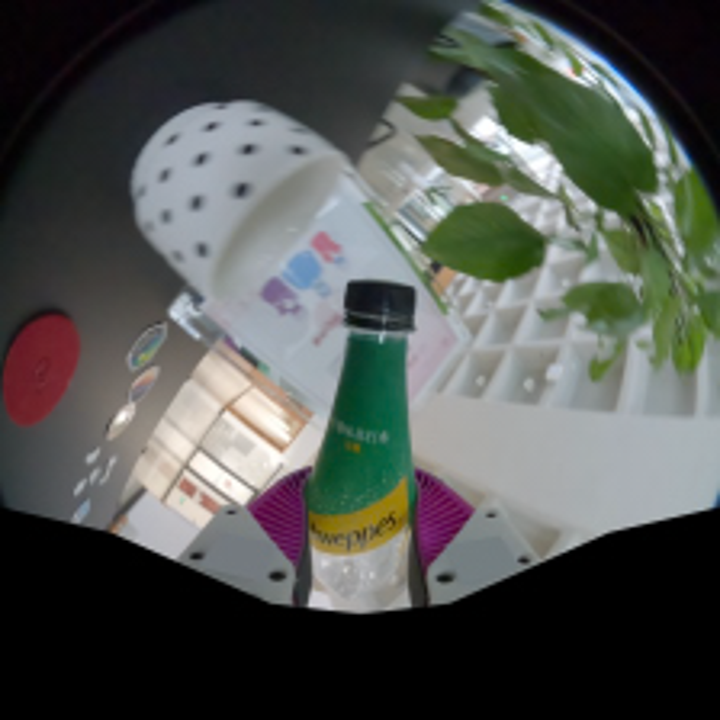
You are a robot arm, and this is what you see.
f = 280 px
Estimate the real-world distance between the point at (313, 303) and the point at (531, 290).
Answer: 5.87 metres.
Along the viewing direction, how far away is the point at (313, 303)?
Answer: 0.30 metres.
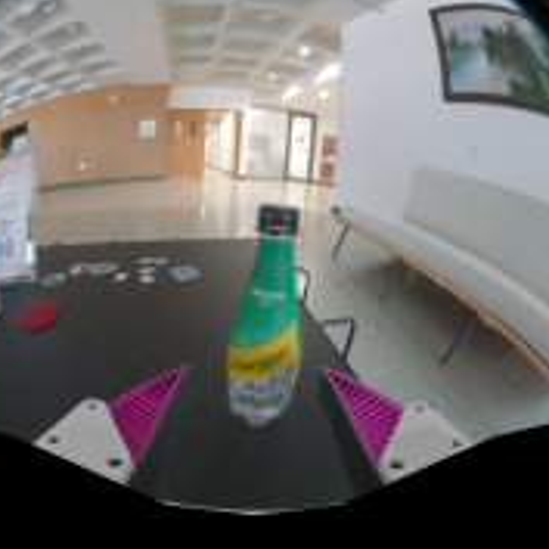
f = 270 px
Estimate the real-world distance between the point at (107, 147) and the point at (190, 75).
Answer: 2.98 metres.
Along the viewing direction, how far away is the point at (125, 268)?
Answer: 0.55 metres.
